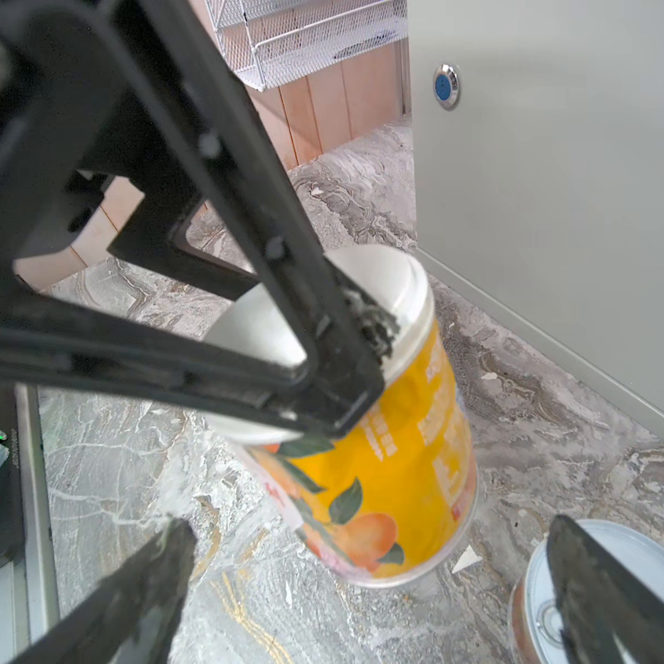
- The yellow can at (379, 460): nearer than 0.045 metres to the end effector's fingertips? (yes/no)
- Yes.
